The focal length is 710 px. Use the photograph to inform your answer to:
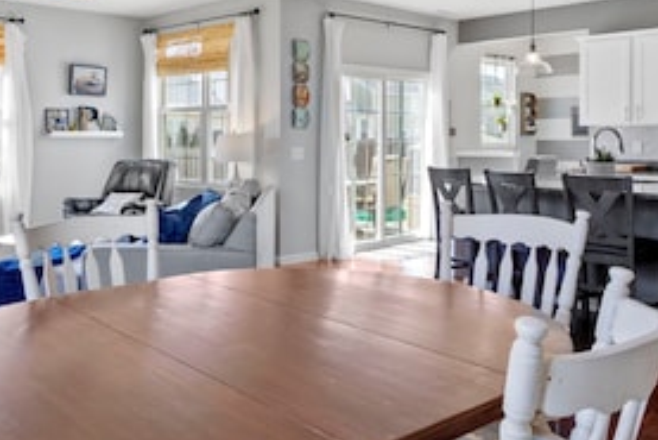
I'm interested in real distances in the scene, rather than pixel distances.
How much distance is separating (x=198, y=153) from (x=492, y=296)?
5.79 metres

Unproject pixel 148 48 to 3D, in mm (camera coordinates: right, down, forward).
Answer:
(-2057, -1942, 7757)

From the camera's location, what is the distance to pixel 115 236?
2.52 m

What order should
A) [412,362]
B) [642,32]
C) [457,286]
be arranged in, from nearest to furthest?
[412,362]
[457,286]
[642,32]

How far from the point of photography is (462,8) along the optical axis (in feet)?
25.3

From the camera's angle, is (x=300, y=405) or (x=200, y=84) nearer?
(x=300, y=405)

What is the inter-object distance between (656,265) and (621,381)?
3.61 m

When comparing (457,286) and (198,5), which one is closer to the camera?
(457,286)

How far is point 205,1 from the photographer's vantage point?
703cm

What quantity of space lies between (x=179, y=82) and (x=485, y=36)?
3556mm

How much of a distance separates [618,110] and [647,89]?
31cm

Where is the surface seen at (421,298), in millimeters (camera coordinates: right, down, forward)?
(255, 214, 2124)

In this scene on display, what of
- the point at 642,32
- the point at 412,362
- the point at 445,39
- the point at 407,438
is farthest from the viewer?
the point at 445,39

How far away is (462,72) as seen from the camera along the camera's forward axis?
8.35 m

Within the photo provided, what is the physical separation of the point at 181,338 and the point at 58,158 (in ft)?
20.6

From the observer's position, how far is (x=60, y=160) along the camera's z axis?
7349mm

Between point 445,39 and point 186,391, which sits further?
point 445,39

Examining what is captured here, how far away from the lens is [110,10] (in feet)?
24.2

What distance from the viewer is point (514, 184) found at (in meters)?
4.65

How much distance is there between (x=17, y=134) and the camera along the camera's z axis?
22.3 feet

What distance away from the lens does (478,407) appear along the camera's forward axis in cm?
134

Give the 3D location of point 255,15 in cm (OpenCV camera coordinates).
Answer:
(-72, -198, 666)

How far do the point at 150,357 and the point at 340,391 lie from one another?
421mm
